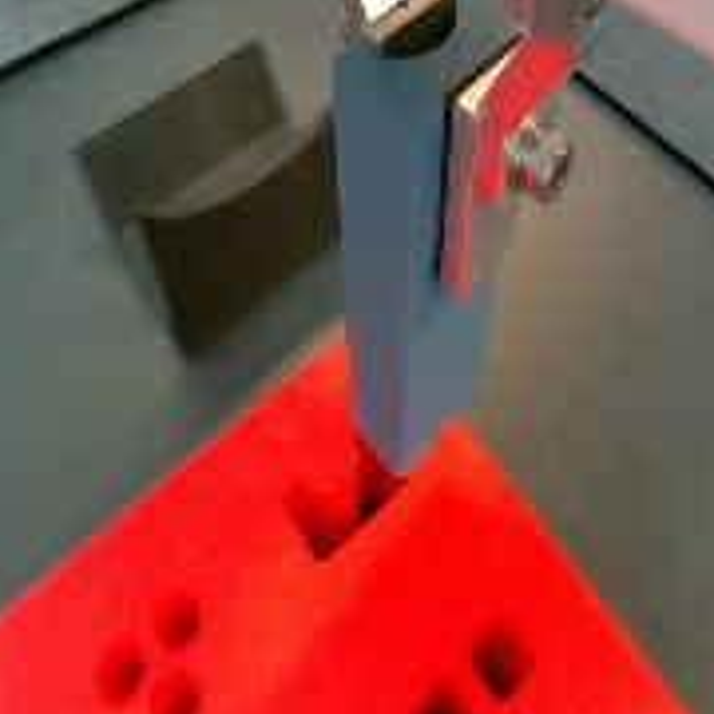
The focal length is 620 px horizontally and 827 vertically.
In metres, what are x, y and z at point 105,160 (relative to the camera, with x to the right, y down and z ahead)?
(-0.135, -0.079, 0.341)

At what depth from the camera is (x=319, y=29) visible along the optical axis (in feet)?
1.452

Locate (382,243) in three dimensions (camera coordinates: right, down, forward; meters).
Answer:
(0.006, -0.019, 0.141)

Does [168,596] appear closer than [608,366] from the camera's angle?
Yes

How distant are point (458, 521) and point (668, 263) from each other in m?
0.197

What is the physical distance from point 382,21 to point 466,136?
26mm

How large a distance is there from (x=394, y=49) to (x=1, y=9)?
397 millimetres

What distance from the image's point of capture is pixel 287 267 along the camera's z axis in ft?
1.099

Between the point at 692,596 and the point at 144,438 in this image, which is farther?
the point at 144,438

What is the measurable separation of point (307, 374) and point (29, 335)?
0.167 m

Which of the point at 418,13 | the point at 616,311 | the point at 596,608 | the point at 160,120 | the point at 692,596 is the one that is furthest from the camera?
the point at 160,120

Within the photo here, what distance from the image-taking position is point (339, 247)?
349 millimetres

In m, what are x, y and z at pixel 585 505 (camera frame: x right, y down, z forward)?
(0.102, 0.050, 0.273)

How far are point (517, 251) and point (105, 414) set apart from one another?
22.3 cm

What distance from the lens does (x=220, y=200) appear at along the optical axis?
0.284 meters

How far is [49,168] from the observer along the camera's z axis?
1.264 ft

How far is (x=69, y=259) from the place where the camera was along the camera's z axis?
351mm

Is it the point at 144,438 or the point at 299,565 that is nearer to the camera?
the point at 299,565

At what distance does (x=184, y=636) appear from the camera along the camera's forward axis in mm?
220

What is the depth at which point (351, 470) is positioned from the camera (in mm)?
230

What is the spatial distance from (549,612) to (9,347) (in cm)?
27.7

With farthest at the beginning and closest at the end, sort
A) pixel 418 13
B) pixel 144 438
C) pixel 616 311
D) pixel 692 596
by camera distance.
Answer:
pixel 616 311, pixel 144 438, pixel 692 596, pixel 418 13

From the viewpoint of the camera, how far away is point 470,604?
0.205 m
